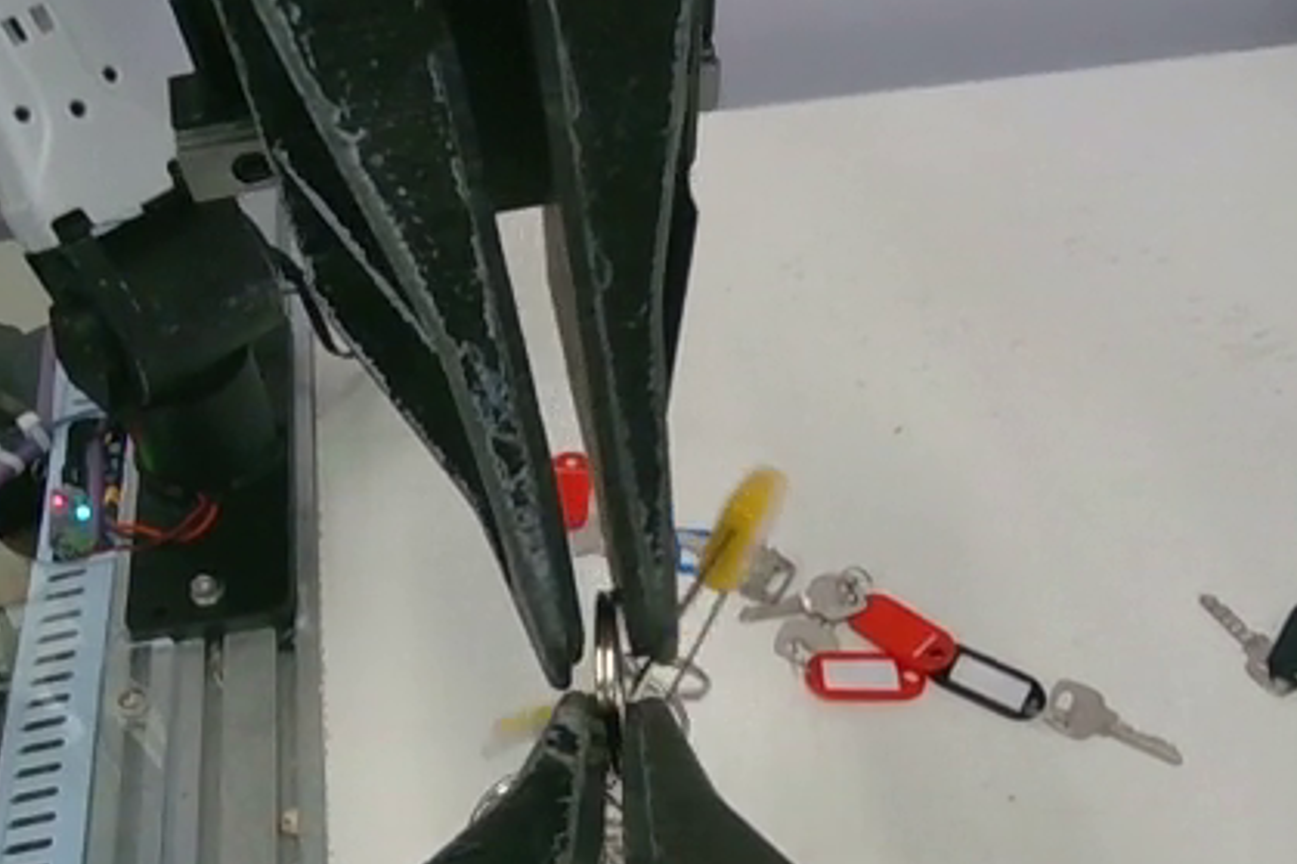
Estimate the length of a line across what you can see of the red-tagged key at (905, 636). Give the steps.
Physical size ≈ 4.1 cm
Opposite edges: (864, 610), (949, 665)
Apparent size = √((949 - 864)² + (665 - 610)²) = 101 px
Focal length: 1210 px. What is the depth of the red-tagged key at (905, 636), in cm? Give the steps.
Depth = focal length × physical size / apparent size = 1210 × 4.1 / 101 = 49.1 cm
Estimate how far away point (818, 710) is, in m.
0.473
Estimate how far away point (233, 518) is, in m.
0.534
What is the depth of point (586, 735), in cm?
12.7
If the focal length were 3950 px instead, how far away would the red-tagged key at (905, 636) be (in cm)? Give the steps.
Depth = focal length × physical size / apparent size = 3950 × 4.1 / 101 = 160.3 cm
